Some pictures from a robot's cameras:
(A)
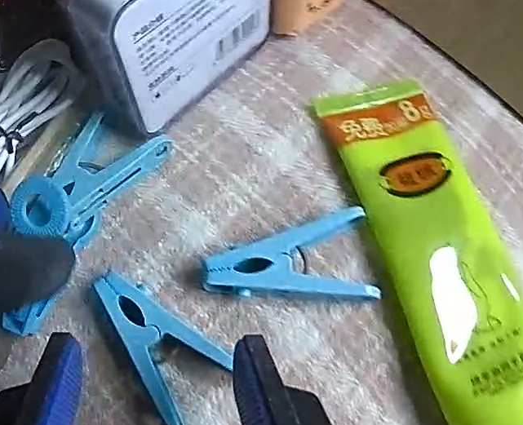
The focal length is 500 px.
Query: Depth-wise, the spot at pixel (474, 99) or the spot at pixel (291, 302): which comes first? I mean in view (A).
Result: The spot at pixel (291, 302).
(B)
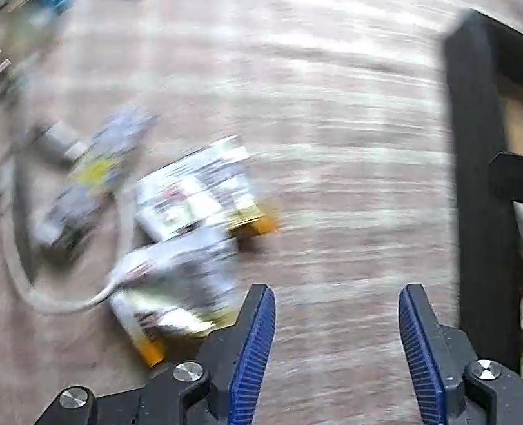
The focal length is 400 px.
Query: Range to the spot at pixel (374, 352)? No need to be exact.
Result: 220 mm.
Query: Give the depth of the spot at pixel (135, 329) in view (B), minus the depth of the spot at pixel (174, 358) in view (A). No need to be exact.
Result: 37 mm.
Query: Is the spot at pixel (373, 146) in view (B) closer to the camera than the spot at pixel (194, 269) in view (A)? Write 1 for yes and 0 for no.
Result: 0
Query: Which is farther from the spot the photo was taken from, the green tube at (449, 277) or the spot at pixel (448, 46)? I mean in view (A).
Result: The spot at pixel (448, 46).
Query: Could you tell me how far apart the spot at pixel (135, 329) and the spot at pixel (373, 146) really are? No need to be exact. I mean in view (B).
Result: 182 mm.
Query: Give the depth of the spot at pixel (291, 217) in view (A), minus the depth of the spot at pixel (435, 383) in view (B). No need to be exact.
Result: 90 mm.
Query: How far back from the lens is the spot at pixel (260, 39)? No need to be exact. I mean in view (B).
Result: 250 mm.
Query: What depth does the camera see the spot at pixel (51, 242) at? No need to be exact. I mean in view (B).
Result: 195 mm.
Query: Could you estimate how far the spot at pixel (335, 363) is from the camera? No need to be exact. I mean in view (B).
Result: 214 mm.
